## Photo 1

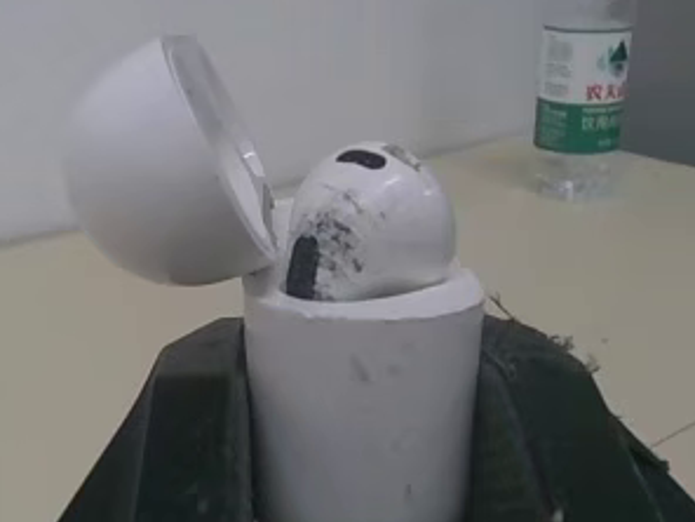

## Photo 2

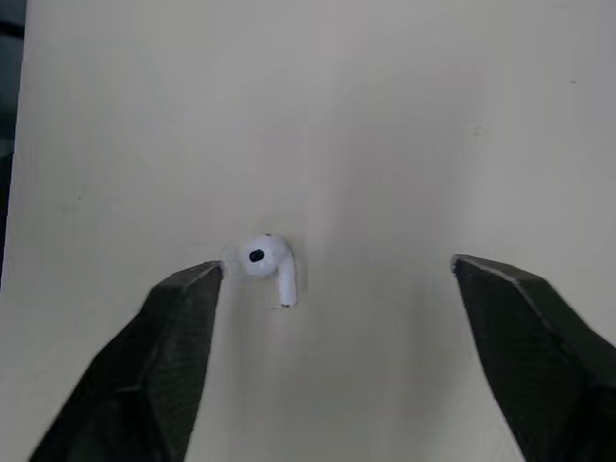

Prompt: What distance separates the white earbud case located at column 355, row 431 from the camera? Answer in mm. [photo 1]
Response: 76 mm.

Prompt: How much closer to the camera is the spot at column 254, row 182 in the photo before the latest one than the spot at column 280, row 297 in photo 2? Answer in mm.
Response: 50 mm.

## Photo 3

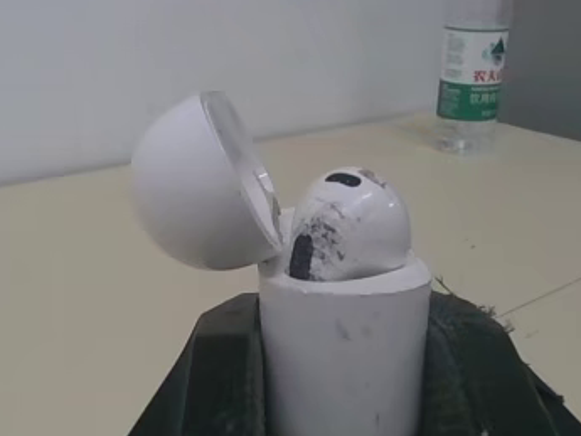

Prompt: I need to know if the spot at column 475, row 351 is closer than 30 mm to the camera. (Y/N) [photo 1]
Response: N.

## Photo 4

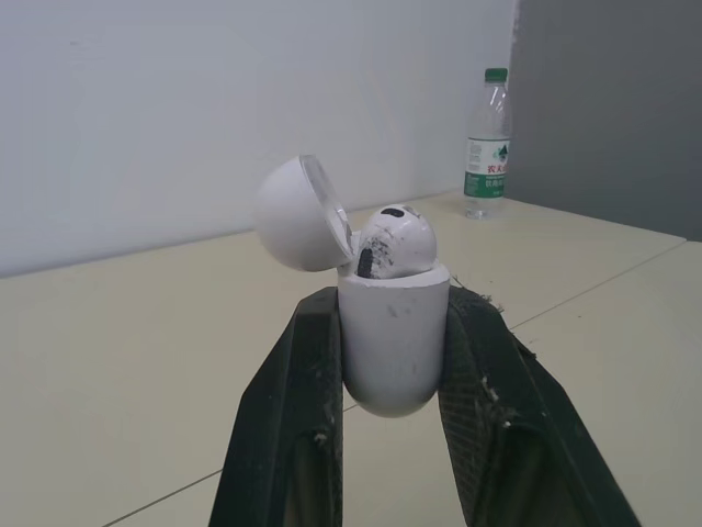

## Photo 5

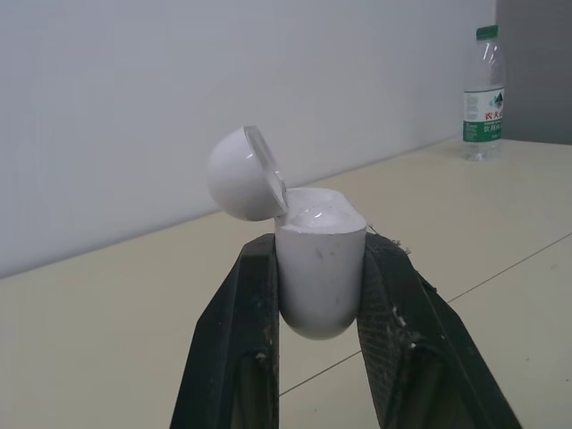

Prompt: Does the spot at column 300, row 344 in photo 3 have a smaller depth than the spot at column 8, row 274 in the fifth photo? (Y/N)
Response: Y.

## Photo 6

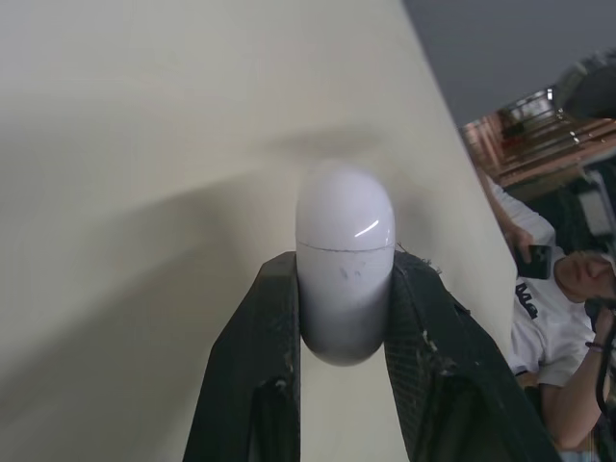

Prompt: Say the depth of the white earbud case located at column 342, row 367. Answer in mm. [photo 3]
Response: 74 mm.

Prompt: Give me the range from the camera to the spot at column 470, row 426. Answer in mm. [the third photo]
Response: 64 mm.

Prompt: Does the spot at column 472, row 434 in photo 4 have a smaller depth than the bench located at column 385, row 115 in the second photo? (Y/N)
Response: Y.

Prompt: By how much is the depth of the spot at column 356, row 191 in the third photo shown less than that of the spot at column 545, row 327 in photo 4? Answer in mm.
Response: 319 mm.

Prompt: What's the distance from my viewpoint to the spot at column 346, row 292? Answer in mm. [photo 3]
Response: 72 mm.

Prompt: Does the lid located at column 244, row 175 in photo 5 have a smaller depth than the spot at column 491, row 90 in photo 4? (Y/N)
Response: Y.

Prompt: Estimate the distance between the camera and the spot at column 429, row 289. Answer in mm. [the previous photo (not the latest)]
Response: 69 mm.

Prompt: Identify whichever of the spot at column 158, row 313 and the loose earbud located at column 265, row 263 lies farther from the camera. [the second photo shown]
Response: The loose earbud located at column 265, row 263.

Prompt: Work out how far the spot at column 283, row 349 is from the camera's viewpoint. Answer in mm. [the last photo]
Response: 62 mm.

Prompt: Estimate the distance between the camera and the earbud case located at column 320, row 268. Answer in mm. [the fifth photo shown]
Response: 74 mm.

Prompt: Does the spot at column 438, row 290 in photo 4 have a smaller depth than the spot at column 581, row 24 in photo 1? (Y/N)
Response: Y.

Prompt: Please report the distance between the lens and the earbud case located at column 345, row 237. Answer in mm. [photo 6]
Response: 74 mm.

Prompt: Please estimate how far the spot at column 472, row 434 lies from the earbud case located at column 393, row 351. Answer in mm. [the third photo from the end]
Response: 18 mm.

